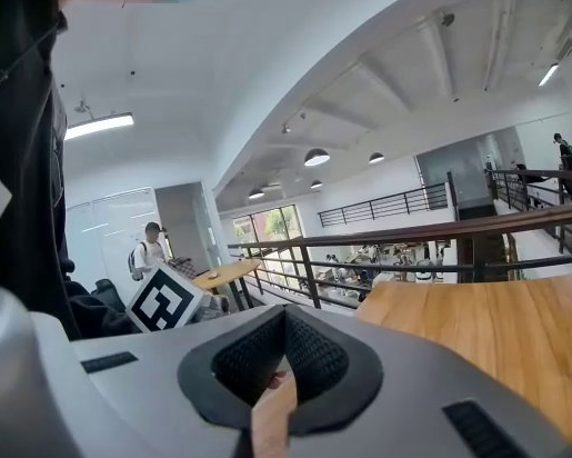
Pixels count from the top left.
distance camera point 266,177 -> 242.2 inches
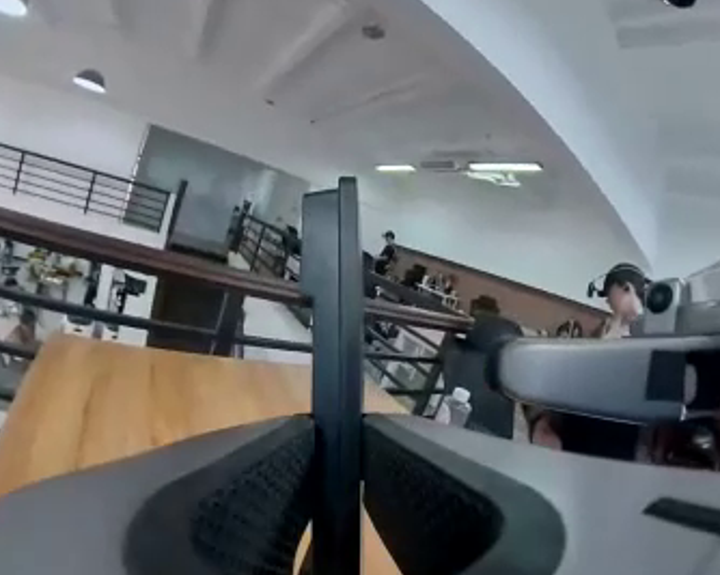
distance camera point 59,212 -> 173.1 inches
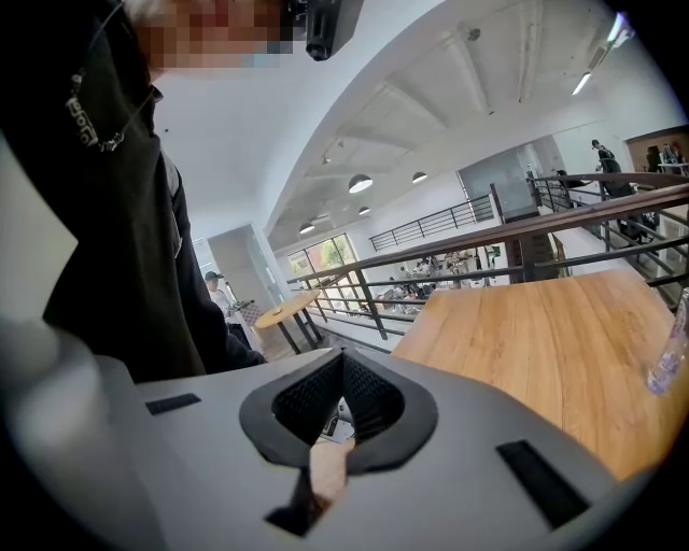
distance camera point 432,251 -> 35.3 inches
